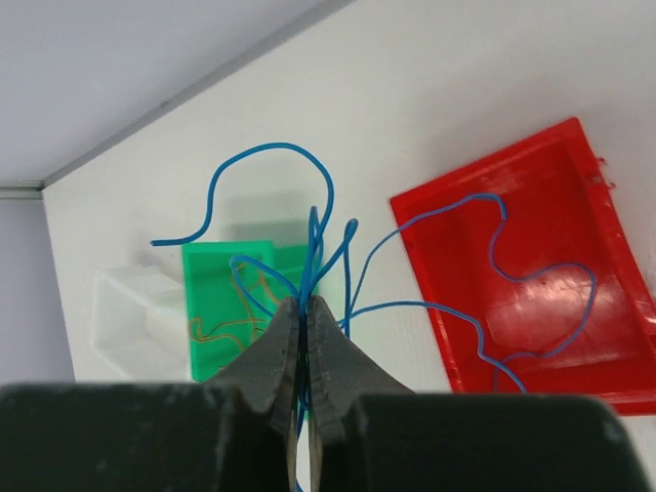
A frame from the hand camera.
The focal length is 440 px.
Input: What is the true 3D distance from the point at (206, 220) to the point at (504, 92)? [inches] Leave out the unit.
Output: 13.4
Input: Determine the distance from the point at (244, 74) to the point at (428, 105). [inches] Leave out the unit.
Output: 8.5
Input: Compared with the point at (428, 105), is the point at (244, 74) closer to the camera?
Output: no
